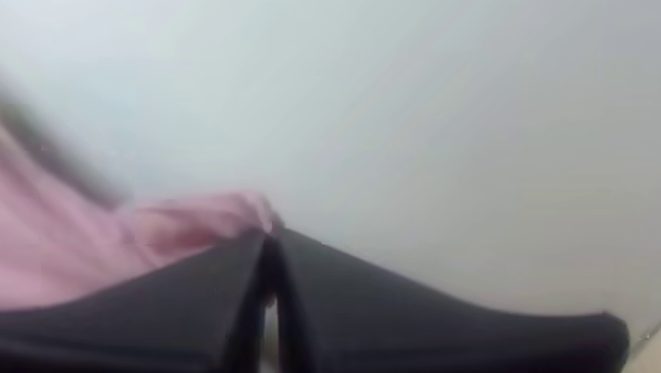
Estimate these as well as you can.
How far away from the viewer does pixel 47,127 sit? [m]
1.048 m
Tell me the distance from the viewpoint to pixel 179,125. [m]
0.916 m
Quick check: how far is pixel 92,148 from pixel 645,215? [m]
1.083 m
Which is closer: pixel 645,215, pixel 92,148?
Pixel 645,215
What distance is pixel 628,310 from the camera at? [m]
0.758 m
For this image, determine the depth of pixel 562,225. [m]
0.752 m
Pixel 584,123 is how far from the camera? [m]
0.695 m
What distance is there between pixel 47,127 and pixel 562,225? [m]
1.098 m
